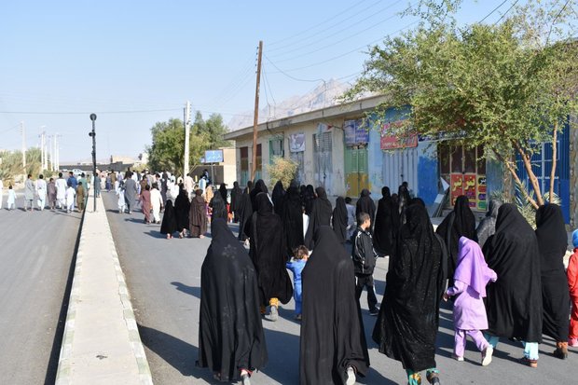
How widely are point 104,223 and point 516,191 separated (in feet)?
39.1

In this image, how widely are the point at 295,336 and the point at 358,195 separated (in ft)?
64.1

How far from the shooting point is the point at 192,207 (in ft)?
55.3

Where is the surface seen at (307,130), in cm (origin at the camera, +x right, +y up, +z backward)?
(85, 293, -3175)

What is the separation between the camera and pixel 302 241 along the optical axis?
42.3ft

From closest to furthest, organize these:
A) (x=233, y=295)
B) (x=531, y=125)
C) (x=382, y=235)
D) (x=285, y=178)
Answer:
(x=233, y=295)
(x=531, y=125)
(x=382, y=235)
(x=285, y=178)

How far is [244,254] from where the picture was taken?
5.82m

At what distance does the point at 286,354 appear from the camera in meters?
6.72

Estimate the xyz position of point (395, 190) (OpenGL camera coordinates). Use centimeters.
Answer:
(378, 7, -2394)

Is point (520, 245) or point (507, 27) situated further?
point (507, 27)

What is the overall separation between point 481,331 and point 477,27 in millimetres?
6313

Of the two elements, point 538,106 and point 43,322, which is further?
point 538,106

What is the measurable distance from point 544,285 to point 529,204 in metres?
8.93

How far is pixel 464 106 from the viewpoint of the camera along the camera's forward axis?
10.9m

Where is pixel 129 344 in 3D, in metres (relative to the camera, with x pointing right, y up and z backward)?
(-1.60, -1.52, -6.75)

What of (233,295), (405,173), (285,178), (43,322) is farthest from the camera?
(285,178)

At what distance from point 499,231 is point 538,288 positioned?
624mm

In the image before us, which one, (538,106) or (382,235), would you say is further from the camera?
(382,235)

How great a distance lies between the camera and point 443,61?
10969mm

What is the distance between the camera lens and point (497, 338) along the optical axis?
654 cm

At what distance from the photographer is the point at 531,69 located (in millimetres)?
10398

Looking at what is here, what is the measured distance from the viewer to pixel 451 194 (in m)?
20.2

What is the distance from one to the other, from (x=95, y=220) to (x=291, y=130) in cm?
1436
